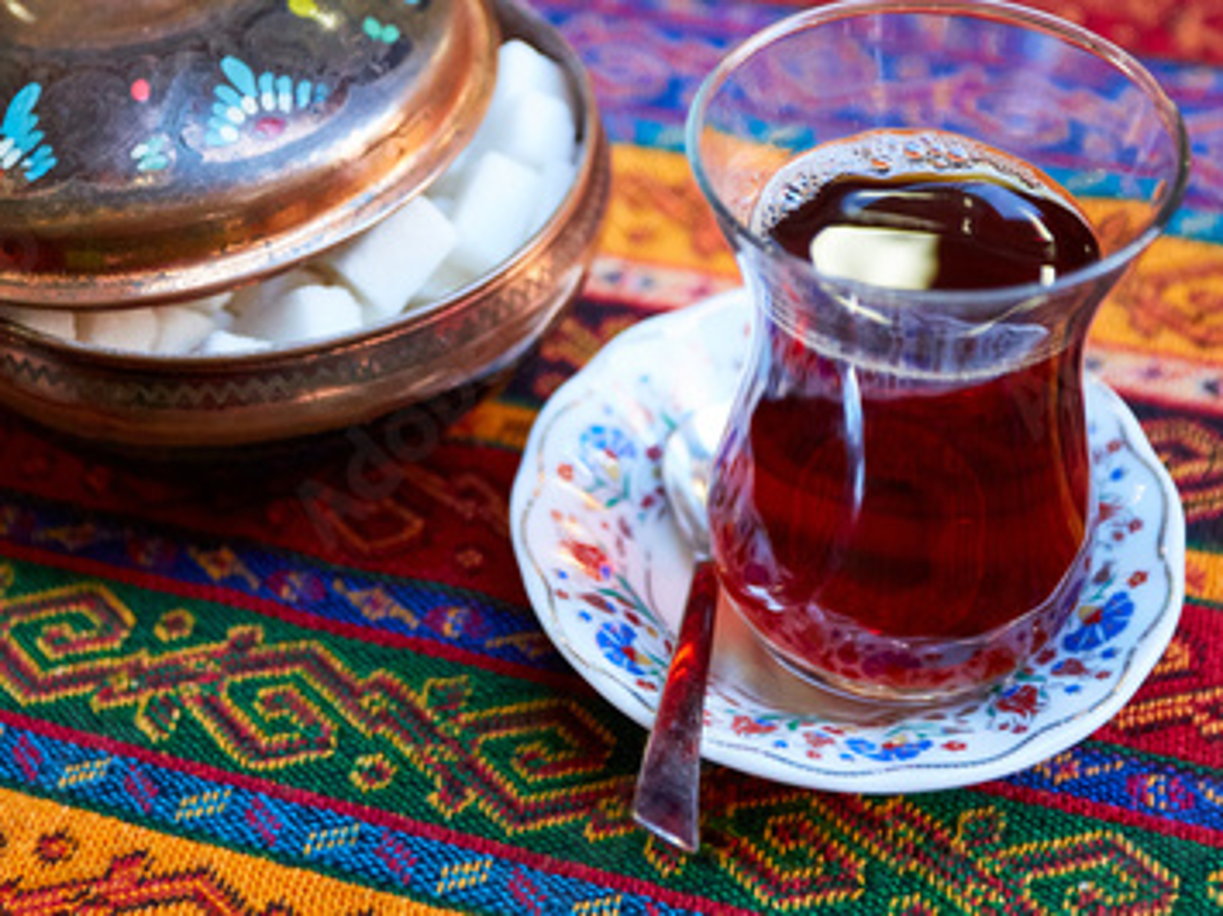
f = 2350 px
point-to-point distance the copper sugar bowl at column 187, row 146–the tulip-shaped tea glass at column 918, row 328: 0.12 m.
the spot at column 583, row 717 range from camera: 0.38 m.
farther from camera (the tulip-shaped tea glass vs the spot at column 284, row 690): The spot at column 284, row 690.
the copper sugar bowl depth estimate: 0.37 m.
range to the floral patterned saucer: 0.36 m.
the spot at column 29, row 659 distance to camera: 0.39 m.
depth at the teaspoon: 0.36 m.
